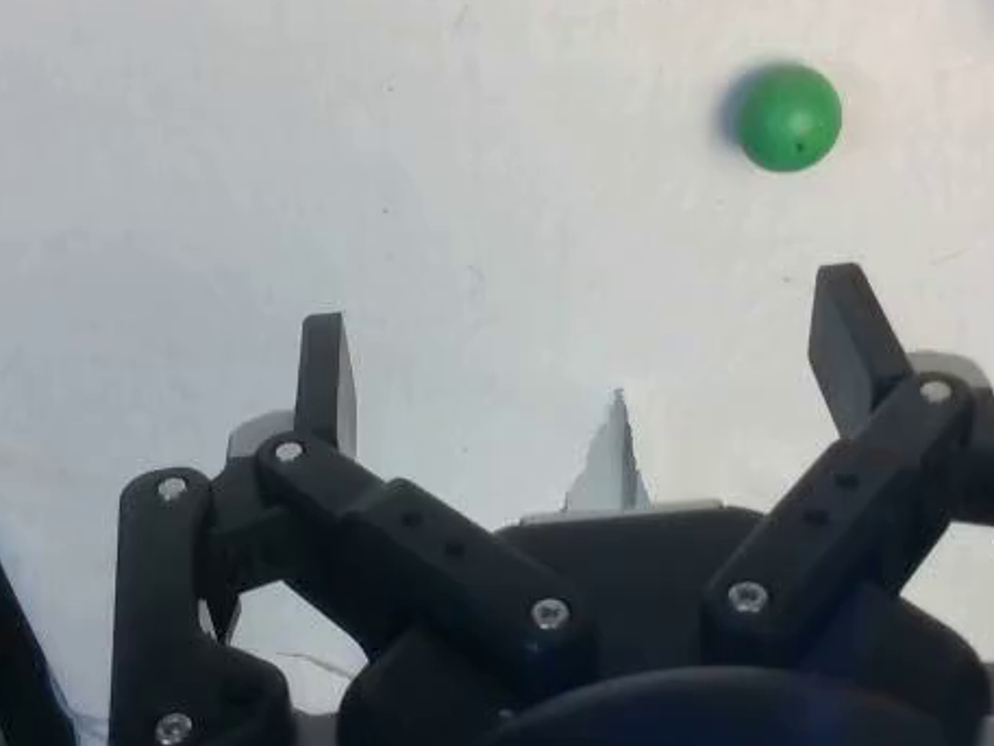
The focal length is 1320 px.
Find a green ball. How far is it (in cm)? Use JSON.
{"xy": [790, 114], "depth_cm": 54.6}
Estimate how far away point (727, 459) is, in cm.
73.7
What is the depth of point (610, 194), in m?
0.614
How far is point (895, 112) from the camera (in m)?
0.584
